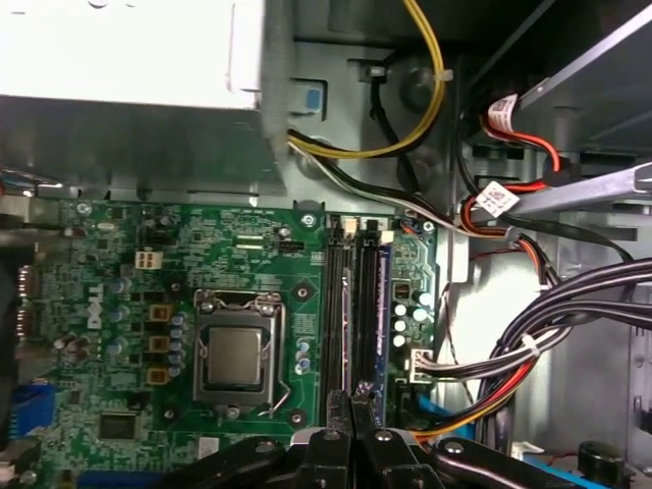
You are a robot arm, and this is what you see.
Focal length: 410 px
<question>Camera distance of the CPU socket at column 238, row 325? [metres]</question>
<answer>0.234 metres.</answer>
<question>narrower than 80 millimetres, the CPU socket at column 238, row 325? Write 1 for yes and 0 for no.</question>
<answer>1</answer>
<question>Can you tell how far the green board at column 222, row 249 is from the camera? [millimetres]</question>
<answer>240 millimetres.</answer>
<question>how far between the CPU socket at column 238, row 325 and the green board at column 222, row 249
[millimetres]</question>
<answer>46 millimetres.</answer>
